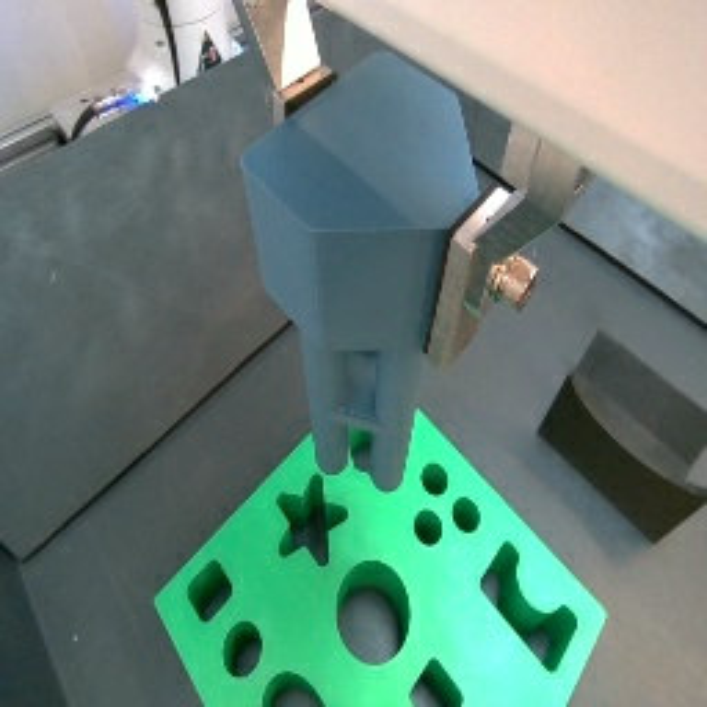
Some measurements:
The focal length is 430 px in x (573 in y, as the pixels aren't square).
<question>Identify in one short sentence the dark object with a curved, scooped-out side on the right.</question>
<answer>It is a dark block with a concave side, which looks like a peg for the similarly curved hole in the board.</answer>
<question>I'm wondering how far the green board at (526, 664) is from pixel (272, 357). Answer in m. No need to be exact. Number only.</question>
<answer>0.31</answer>
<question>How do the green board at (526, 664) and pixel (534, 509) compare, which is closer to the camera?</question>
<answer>green board at (526, 664)</answer>
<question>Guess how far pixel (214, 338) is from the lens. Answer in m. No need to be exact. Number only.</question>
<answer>0.44</answer>
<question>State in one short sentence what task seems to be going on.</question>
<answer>A robot gripper seems to be inserting a held piece into a matching opening in a board.</answer>
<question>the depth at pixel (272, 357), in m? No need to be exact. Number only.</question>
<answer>0.47</answer>
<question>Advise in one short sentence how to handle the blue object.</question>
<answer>Grip it firmly by its wide top and keep its prongs lined up with the matching holes before lowering it.</answer>
